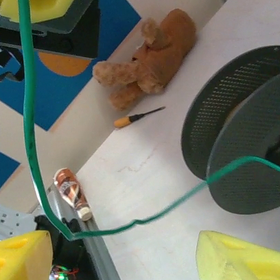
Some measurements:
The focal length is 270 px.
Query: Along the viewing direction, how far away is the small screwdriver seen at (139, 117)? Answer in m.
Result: 0.720
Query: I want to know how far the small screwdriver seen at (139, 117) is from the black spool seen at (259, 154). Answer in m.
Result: 0.444
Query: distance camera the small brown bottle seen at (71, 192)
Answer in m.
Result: 0.679
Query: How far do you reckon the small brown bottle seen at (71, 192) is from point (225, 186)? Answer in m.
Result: 0.466
